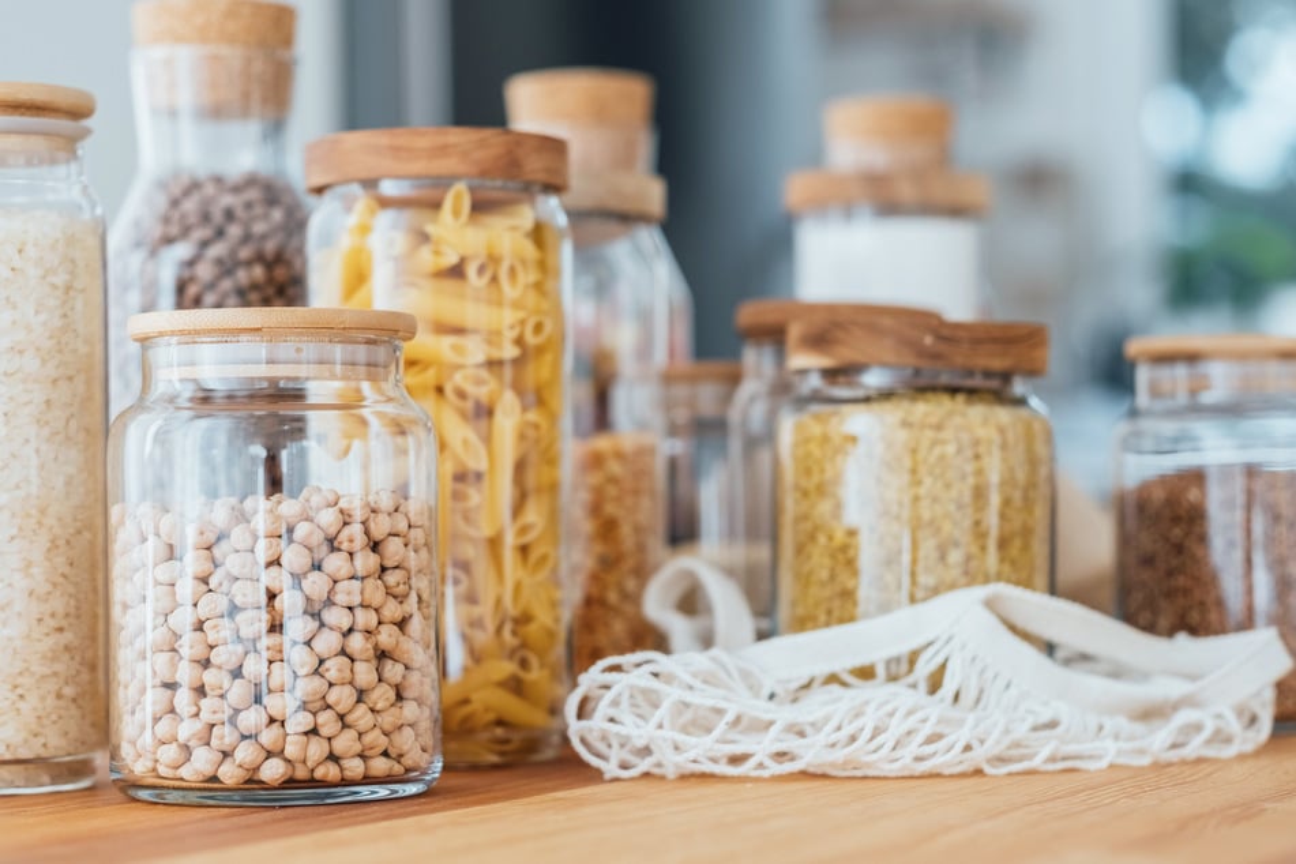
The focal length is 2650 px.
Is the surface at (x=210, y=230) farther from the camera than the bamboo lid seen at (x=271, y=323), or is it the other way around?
The surface at (x=210, y=230).
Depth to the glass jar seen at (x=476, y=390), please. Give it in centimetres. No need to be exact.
Maybe 97 cm.
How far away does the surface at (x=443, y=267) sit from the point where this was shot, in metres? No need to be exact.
That's 0.96 m.
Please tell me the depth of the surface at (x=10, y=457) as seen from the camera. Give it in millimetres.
Estimated at 907 mm.
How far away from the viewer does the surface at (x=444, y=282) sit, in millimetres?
963 mm.
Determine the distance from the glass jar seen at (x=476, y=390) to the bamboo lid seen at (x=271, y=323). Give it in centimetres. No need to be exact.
They're about 12 cm apart.
